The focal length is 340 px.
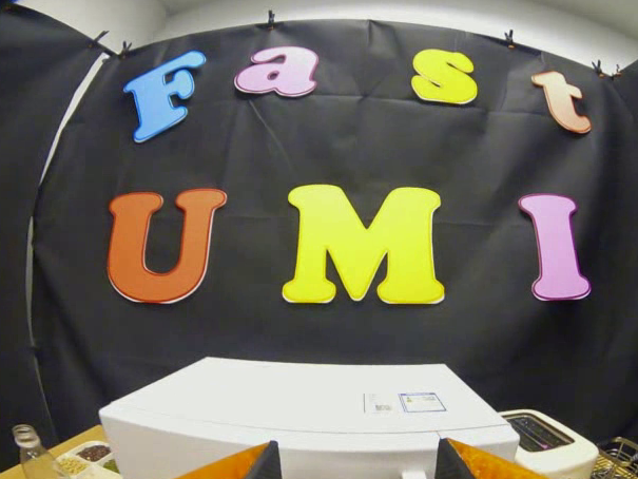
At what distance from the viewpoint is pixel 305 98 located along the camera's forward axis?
83.5 centimetres

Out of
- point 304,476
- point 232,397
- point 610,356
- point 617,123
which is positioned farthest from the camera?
point 617,123

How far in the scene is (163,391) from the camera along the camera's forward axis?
31.9cm

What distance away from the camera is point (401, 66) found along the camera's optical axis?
84.1cm

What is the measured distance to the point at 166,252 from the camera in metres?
0.738

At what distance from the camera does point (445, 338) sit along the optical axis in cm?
64.8

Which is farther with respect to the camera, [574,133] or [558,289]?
[574,133]

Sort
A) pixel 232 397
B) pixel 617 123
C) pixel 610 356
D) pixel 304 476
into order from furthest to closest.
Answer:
pixel 617 123
pixel 610 356
pixel 232 397
pixel 304 476

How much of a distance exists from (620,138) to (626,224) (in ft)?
1.184

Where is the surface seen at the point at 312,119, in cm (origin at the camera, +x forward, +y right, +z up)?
(81.5, -2.5, 34.9)

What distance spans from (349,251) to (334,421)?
1.607ft

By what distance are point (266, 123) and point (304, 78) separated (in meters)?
0.197

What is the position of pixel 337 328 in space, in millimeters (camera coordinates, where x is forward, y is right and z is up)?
(681, 38, -211)

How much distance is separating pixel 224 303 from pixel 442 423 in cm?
56.2

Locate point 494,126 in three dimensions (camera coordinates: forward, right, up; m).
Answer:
(0.786, 0.453, 0.374)

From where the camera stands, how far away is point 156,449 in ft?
0.751

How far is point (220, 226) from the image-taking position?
750mm

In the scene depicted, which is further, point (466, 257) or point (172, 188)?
point (172, 188)

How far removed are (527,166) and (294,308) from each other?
70.8cm

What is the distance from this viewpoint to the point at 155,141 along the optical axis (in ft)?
2.697

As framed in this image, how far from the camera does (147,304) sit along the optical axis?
0.707 metres

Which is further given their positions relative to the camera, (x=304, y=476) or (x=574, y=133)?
(x=574, y=133)

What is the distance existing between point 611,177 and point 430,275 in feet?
2.232
